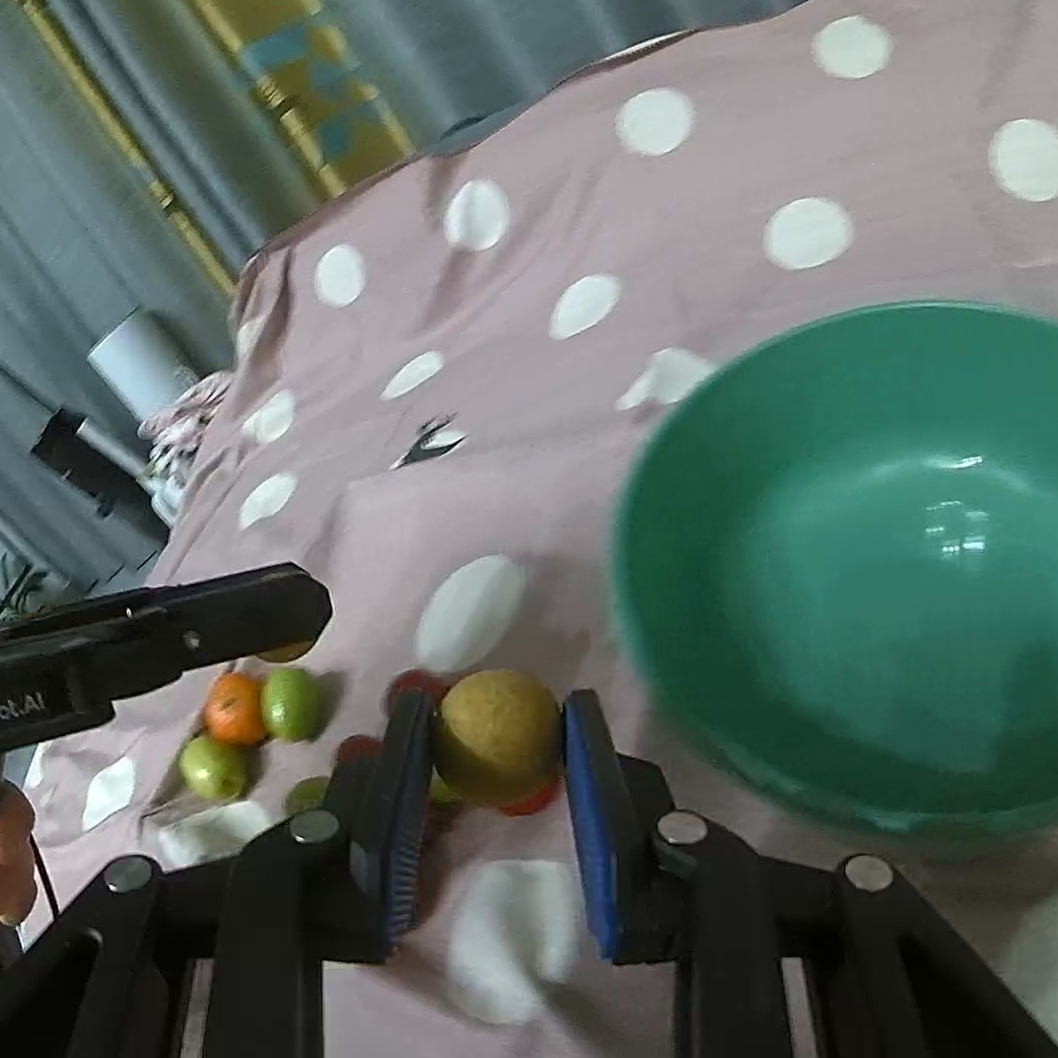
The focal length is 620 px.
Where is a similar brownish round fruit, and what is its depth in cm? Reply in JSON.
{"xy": [497, 738], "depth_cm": 10.8}
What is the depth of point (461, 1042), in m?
0.146
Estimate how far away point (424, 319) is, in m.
0.640
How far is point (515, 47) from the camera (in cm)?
73.6
